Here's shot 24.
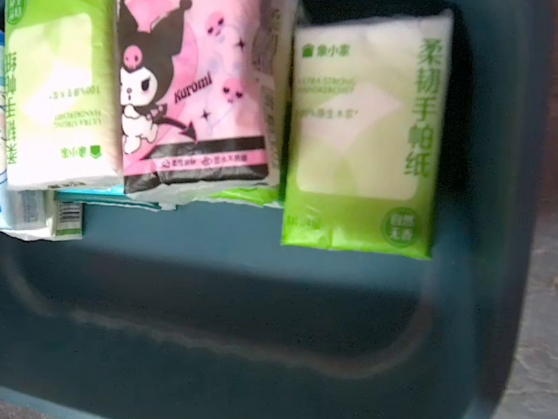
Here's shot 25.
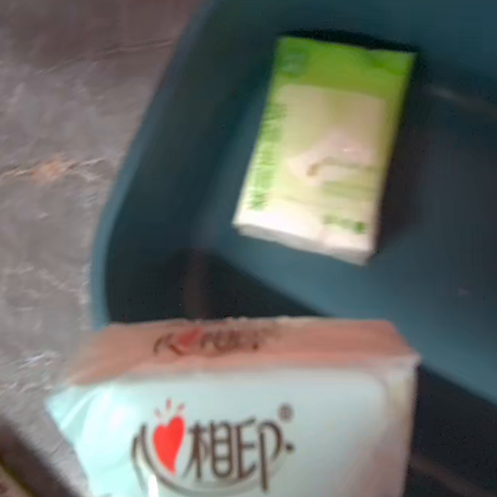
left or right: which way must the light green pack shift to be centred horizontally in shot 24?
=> left
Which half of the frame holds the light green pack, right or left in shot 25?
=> right
